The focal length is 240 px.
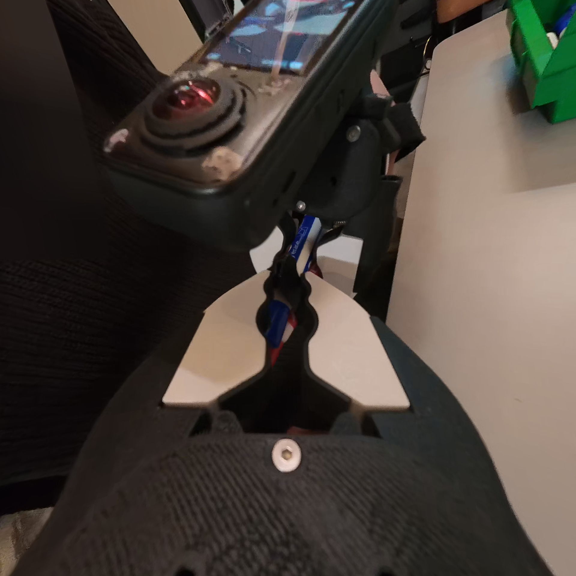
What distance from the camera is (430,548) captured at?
39 millimetres

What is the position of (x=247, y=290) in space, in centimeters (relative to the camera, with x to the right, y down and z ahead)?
(-1.8, 0.1, 10.9)

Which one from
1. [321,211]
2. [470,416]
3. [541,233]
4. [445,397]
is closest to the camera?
[445,397]

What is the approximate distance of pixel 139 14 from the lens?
2328 mm

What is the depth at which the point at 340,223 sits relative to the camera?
0.457 feet

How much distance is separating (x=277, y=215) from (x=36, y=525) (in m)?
2.17

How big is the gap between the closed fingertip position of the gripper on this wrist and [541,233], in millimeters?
211

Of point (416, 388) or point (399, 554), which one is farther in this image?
point (416, 388)

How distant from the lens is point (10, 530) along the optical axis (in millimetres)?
1367

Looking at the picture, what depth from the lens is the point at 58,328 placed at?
0.15 meters

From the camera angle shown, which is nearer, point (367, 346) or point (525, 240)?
point (367, 346)

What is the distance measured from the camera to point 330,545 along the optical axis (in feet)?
0.13

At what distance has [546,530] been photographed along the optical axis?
123mm

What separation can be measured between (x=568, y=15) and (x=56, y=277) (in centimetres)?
55.7

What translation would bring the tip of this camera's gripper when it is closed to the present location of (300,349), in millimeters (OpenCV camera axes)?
(13, 70, 102)

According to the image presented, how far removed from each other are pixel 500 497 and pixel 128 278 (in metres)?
0.23

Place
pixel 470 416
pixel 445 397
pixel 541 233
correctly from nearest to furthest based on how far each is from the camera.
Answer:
pixel 445 397 → pixel 470 416 → pixel 541 233

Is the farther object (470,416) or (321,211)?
(470,416)

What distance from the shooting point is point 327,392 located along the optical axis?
0.07 m

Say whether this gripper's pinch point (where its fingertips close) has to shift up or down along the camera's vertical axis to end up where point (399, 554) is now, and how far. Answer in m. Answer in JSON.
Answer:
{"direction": "down", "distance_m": 0.050}

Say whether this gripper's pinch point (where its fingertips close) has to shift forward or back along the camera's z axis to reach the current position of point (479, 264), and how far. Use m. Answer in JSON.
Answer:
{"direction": "forward", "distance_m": 0.059}

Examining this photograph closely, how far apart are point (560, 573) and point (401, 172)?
0.38 metres

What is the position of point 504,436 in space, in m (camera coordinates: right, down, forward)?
(0.132, 0.090, 0.147)

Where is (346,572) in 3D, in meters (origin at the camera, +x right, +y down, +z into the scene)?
(0.009, 0.044, 0.037)

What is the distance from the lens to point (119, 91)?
0.20 metres

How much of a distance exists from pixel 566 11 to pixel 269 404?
1.784 feet

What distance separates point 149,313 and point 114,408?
15.8 cm
